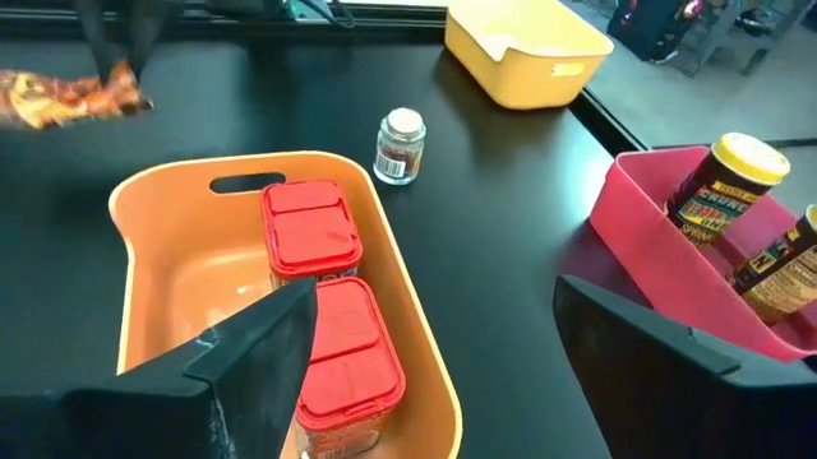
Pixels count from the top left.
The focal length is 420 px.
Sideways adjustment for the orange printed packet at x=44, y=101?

27.0 cm to the left, roughly.

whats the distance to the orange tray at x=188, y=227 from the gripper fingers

Around 21.7 cm, I'd say.

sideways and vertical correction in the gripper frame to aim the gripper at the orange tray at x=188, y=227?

Move the gripper 15.0 cm to the left and 3.7 cm down.

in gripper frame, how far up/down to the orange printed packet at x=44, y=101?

It's 3.8 cm up.

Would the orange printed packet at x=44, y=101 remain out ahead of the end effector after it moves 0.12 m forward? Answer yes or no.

yes

